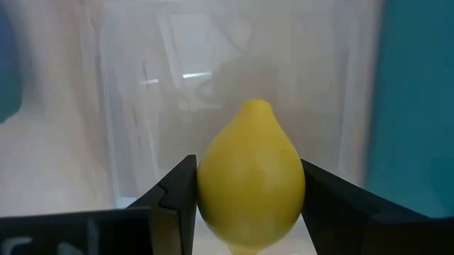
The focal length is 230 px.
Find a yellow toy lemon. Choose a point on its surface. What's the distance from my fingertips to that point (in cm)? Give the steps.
Where the fingertips would meet: pixel (247, 168), depth ~ 10.9 cm
Yellow toy lemon: pixel (250, 171), depth ~ 8.2 cm
Forward = object depth - fingertip depth = 8.2 - 10.9 = -2.7 cm
Right of the fingertips ~ -0.2 cm
Down from the fingertips ~ -0.4 cm
Total distance = sqrt(forward**2 + right**2 + down**2) = sqrt((-2.7)**2 + (-0.2)**2 + (-0.4)**2) = 2.7 cm
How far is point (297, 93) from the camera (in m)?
0.11
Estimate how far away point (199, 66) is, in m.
0.11
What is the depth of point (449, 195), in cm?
11.3
